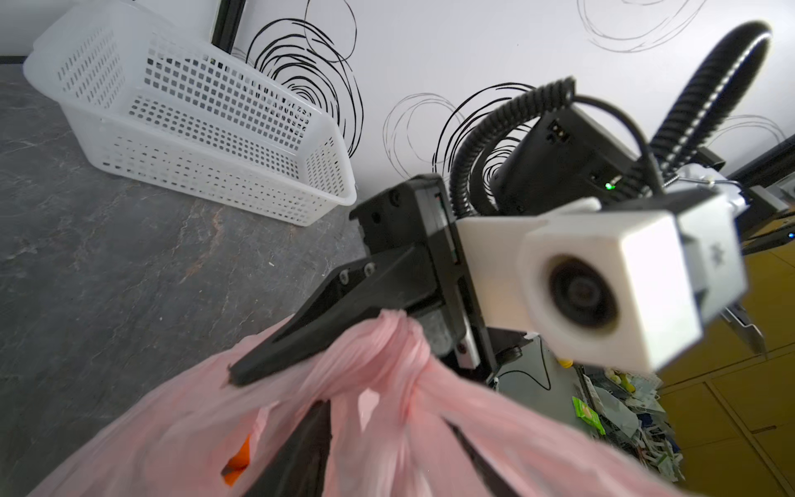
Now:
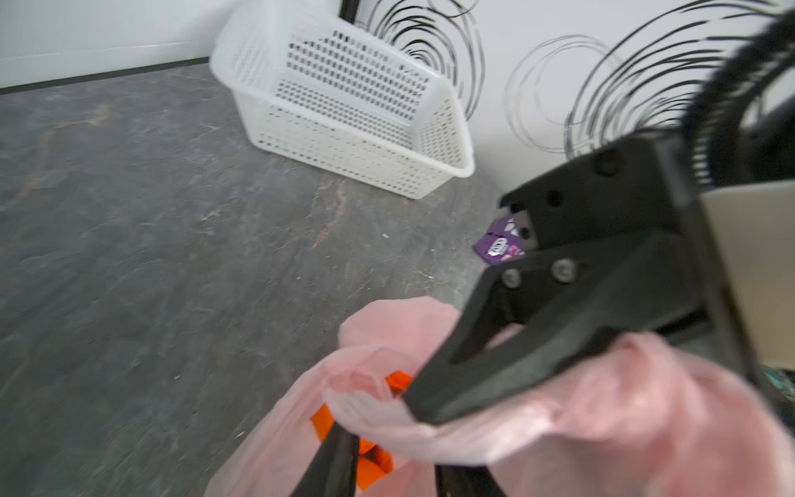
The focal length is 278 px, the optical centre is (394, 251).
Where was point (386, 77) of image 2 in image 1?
[268, 107]
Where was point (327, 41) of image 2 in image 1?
[196, 64]
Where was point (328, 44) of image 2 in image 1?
[198, 67]
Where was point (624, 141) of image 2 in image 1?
moved
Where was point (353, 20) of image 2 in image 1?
[230, 47]
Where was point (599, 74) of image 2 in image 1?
[451, 126]
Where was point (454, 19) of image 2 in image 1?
[333, 64]
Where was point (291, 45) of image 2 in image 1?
[149, 61]
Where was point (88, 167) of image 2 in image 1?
out of view
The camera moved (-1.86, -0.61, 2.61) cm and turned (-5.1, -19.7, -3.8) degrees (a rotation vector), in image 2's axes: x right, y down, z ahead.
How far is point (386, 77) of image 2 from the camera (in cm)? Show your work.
Match in image 1: (268, 107)
Lens distortion: small, but non-square pixels can throw off triangulation
Estimated depth ≈ 52.3 cm
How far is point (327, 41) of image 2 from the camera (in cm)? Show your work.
Match in image 1: (196, 64)
Lens distortion: small, but non-square pixels can throw off triangulation
Estimated depth ≈ 47.6 cm
